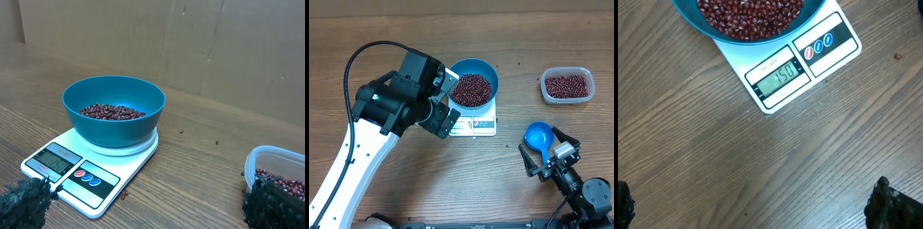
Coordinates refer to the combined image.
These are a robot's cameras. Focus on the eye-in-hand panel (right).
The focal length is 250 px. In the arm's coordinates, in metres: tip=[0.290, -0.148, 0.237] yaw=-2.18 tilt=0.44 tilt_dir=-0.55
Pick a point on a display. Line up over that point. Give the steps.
Display: at (776, 76)
Where the gripper would land: (759, 129)
Error right in the picture ≈ 0.022 m
Error up in the picture ≈ 0.070 m
Picture right, in the arm's axes = (cos(yaw), sin(yaw)) = (cos(-2.18), sin(-2.18)) = (-0.572, -0.820)
Picture up, in the arm's axes = (-sin(yaw), cos(yaw)) = (0.820, -0.572)
Move = error right × picture right + error up × picture up = 0.022 × (-0.572, -0.820) + 0.070 × (0.820, -0.572) = (0.045, -0.058) m
New position = tip + move = (0.290, -0.148) + (0.045, -0.058) = (0.335, -0.206) m
Length of the move = √(0.045² + (-0.058)²) = 0.073 m
Lined up already (within 0.02 m)? 0.073 ≥ 0.02, so no
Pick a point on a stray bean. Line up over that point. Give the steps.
Stray bean: at (897, 57)
Where the gripper would land: (759, 129)
Error right in the picture ≈ 0.183 m
Error up in the picture ≈ 0.098 m
Picture right, in the arm's axes = (cos(yaw), sin(yaw)) = (cos(-2.18), sin(-2.18)) = (-0.572, -0.820)
Picture up, in the arm's axes = (-sin(yaw), cos(yaw)) = (0.820, -0.572)
Move = error right × picture right + error up × picture up = 0.183 × (-0.572, -0.820) + 0.098 × (0.820, -0.572) = (-0.024, -0.206) m
New position = tip + move = (0.290, -0.148) + (-0.024, -0.206) = (0.266, -0.354) m
Length of the move = √((-0.024)² + (-0.206)²) = 0.207 m
Lined up already (within 0.02 m)? 0.207 ≥ 0.02, so no
